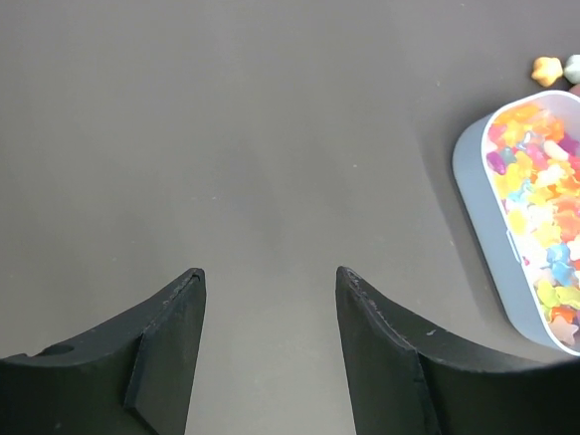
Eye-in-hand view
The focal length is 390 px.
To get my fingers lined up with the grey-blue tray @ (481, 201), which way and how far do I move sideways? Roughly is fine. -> Right: 162 millimeters.
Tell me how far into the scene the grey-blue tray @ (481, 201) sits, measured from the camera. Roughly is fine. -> Approx. 295 millimeters.
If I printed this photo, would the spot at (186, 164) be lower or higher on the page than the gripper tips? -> Higher.
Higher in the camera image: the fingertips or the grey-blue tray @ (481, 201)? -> The grey-blue tray @ (481, 201).
